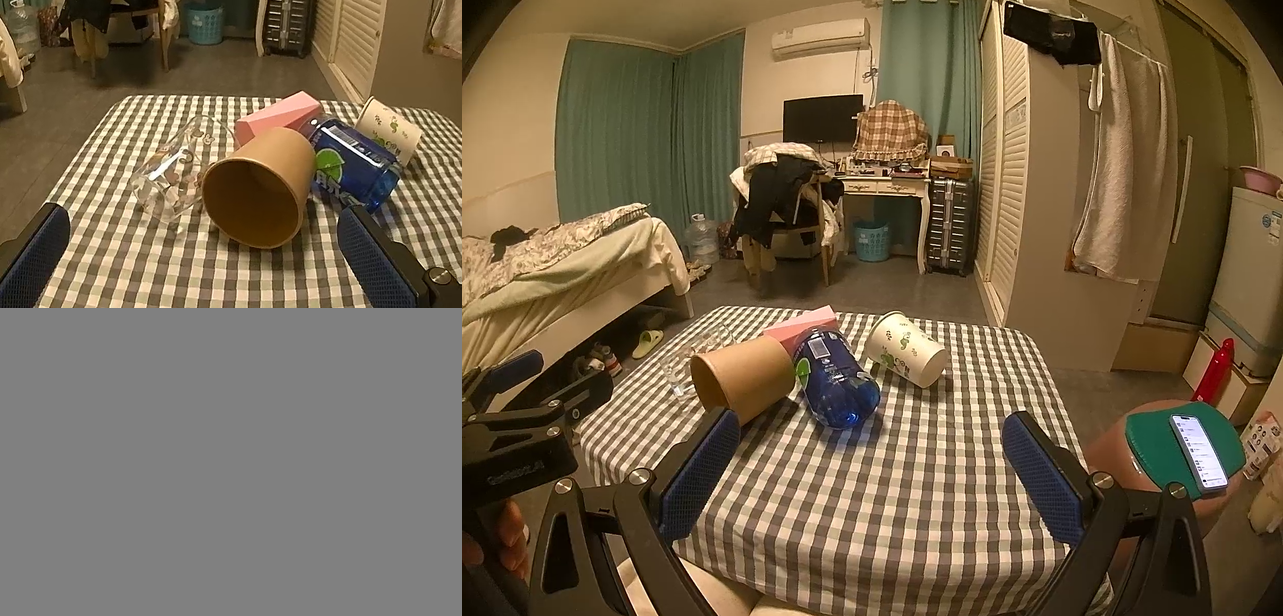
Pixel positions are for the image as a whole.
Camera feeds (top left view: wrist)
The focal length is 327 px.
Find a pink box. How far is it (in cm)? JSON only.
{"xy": [275, 116], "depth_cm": 36.2}
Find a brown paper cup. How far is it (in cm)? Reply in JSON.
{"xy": [259, 188], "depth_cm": 31.3}
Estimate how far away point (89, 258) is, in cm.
24.5
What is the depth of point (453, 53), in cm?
102.3
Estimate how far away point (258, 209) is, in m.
0.29
